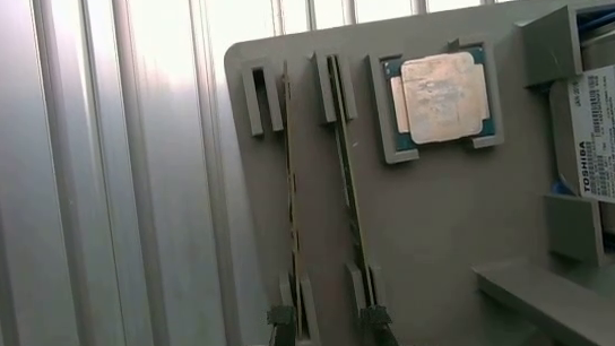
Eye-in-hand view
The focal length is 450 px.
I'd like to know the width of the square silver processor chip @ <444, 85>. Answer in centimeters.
roughly 4.3 cm

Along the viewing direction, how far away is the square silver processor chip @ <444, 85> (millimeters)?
roughly 227 mm

